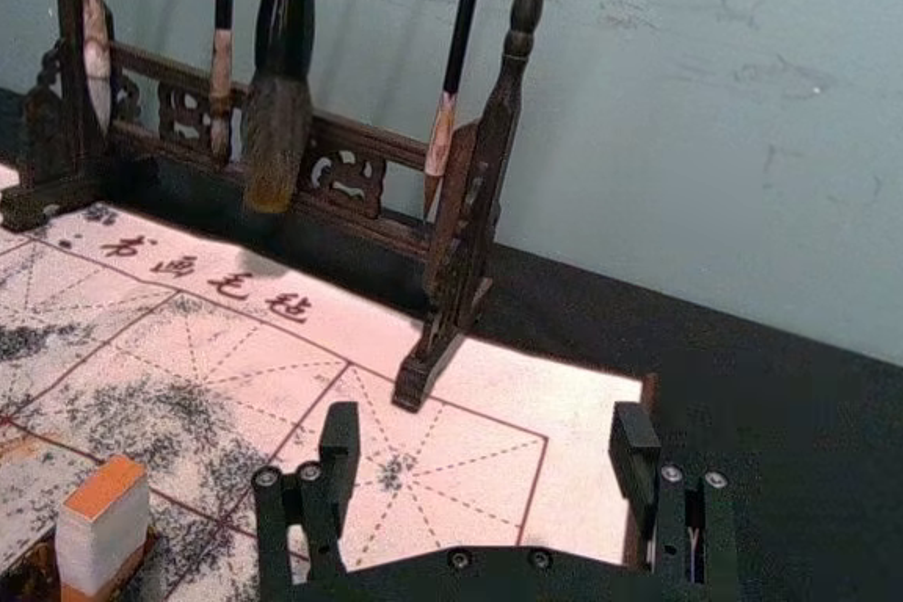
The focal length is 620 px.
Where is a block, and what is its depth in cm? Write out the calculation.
Position in the image: (105, 533)
Edges: (55, 528), (148, 528)
Span in the image = 148 - 55 = 93 px
True span ≈ 2.6 cm
Distance from the camera = focal length · true span / span in the image = 620 · 2.6 / 93 = 17.3 cm
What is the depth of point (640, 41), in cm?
36.5
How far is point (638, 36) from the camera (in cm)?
36.5
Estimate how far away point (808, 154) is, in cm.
36.1
